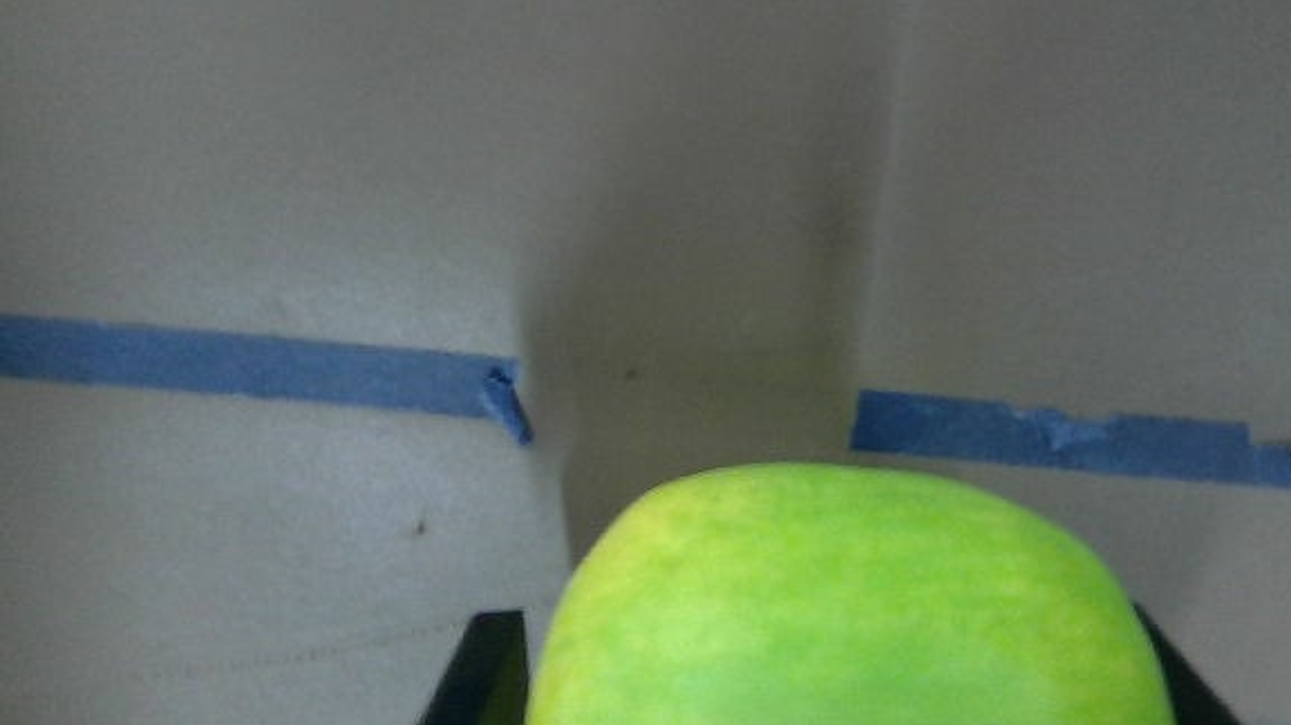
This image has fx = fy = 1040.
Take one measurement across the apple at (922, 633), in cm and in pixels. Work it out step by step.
Actual span ≈ 7.1 cm
Opposite edges: (549, 633), (1146, 633)
Span in the image = 1146 - 549 = 597 px
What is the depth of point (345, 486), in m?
0.161
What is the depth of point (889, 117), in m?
0.146
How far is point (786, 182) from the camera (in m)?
0.148
